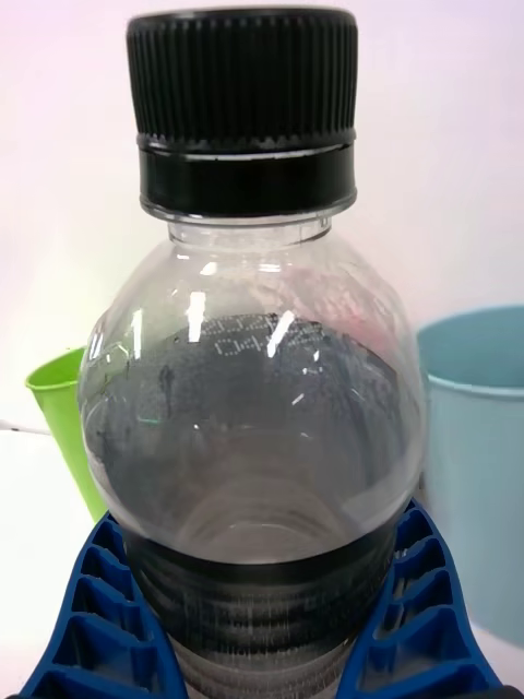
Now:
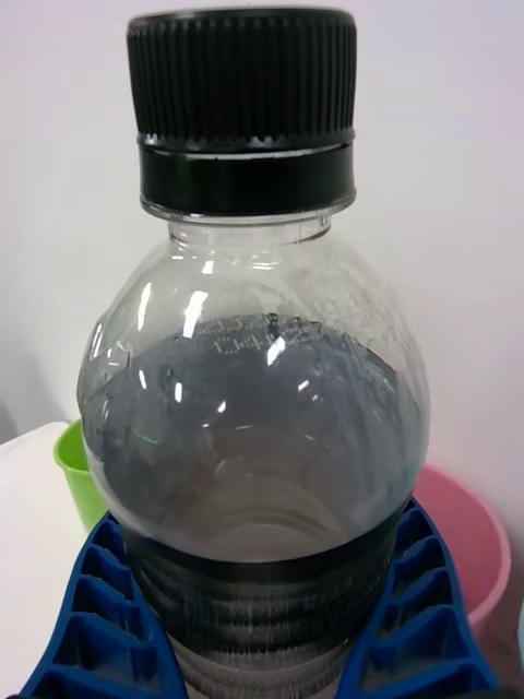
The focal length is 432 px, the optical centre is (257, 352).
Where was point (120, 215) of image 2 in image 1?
[51, 189]
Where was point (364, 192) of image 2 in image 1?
hidden
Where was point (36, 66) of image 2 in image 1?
out of view
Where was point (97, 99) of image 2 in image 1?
[17, 86]
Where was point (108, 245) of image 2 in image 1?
[40, 220]
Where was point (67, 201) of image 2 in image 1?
out of view
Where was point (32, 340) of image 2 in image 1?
out of view
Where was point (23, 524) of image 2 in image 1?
out of view
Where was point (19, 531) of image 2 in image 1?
out of view
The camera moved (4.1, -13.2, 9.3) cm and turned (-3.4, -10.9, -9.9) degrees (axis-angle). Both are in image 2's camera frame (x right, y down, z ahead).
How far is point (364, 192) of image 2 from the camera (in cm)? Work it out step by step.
Same point in image 1: hidden, so can't triangulate
Estimated depth ≈ 31.1 cm
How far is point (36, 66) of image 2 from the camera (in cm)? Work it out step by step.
Same point in image 1: out of view, so can't triangulate
Estimated depth ≈ 52.6 cm
